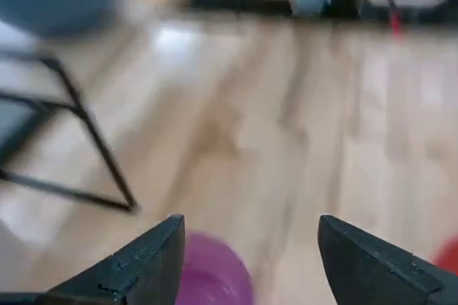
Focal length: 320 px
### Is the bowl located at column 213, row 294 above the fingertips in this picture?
No.

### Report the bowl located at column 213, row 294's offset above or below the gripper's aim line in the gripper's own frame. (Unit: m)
0.139 metres down.

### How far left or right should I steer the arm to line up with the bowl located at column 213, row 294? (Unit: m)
0.019 metres to the left.

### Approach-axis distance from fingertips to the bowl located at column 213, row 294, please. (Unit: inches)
Roughly 5.0 inches.

